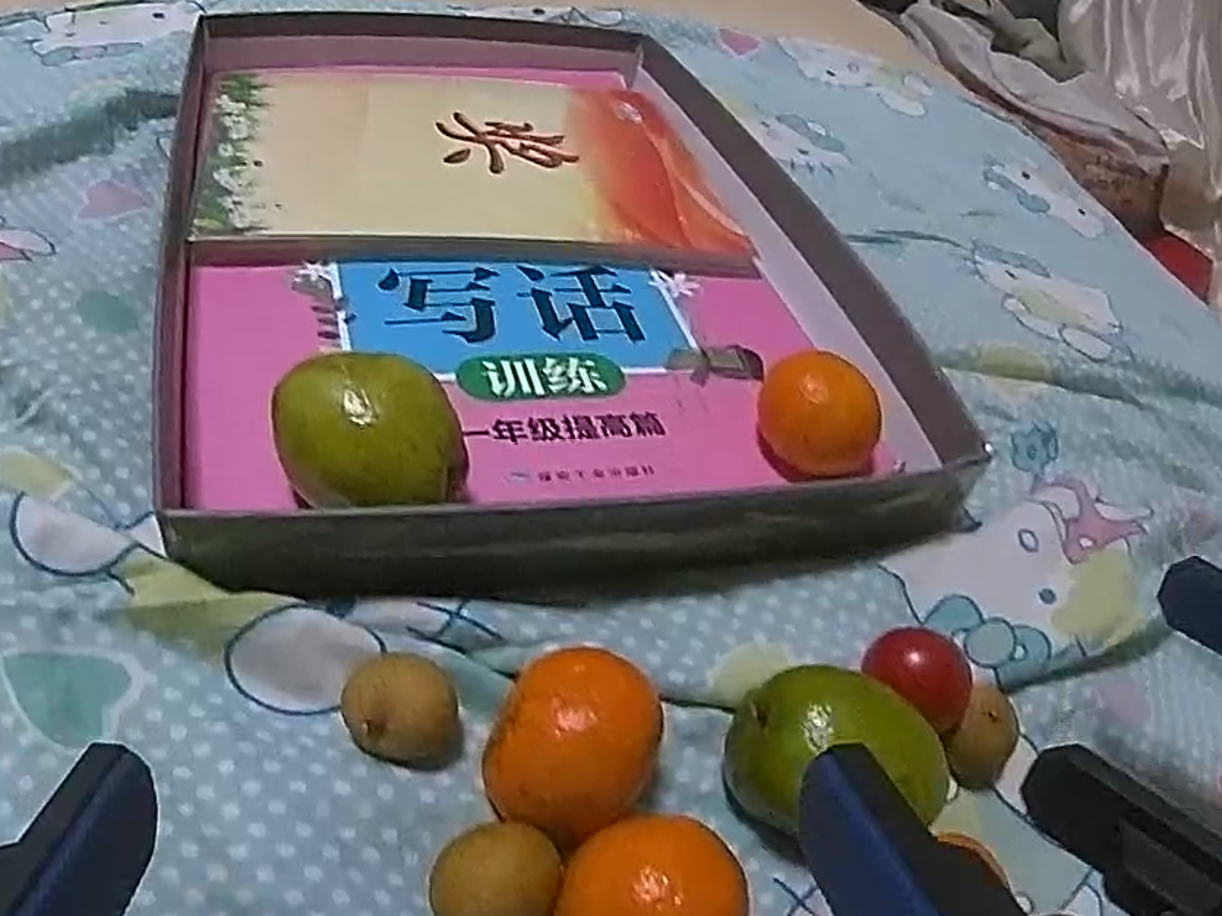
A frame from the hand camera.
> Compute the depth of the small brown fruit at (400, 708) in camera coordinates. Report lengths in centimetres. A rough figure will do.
18
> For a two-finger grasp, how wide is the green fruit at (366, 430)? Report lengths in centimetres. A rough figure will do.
4
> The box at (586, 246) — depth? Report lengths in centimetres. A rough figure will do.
31
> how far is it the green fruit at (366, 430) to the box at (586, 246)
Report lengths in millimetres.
146
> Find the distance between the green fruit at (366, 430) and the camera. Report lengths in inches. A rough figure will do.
8
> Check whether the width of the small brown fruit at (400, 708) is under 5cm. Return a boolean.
true
